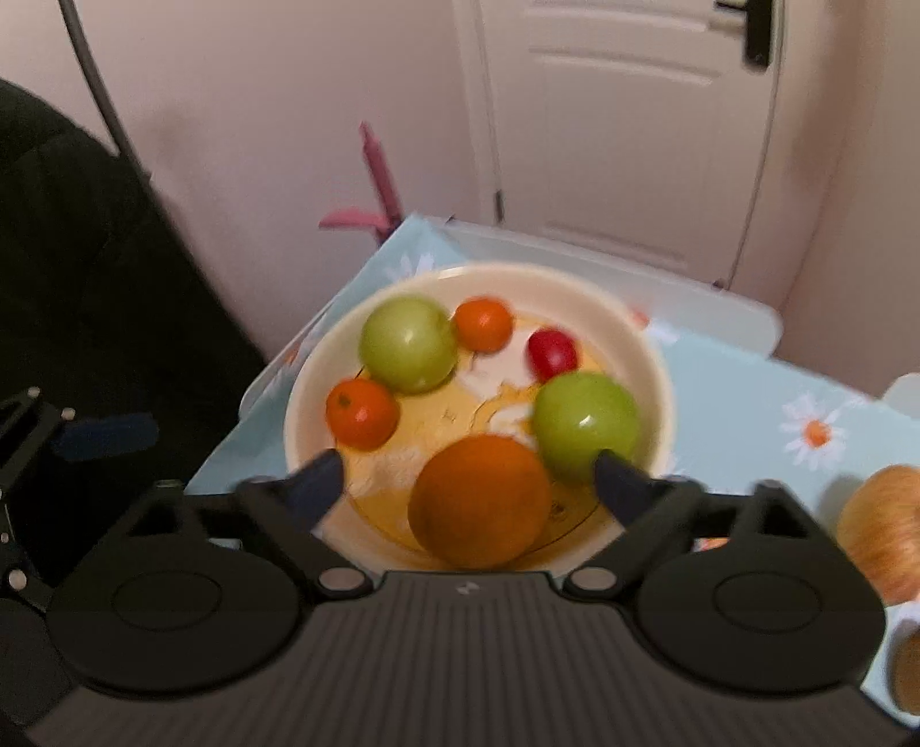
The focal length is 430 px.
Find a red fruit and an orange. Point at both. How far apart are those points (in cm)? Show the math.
Red fruit: pixel (551, 349), depth ≈ 23.0 cm
Orange: pixel (483, 322), depth ≈ 24.5 cm
Offset across the image ≈ 3.9 cm
Depth offset = 24.5 - 23.0 = 1.5 cm
Distance = √(offset across the image² + depth offset²) = √(3.9² + 1.5²) = 4.2 cm
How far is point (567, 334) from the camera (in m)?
0.234
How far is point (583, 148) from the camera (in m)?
1.038
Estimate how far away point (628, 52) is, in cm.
77.7
